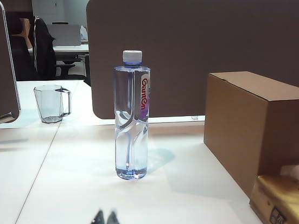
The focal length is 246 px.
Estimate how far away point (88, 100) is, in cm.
100.5
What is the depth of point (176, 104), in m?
0.729
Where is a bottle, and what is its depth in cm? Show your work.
Position in the image: (132, 115)
Endpoints: (132, 50), (132, 179)
Apparent size = 179 − 50 = 129 px
Real size ≈ 23.4 cm
Depth = focal length × real size / apparent size = 246 × 23.4 / 129 = 44.6 cm
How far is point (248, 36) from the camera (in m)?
0.672
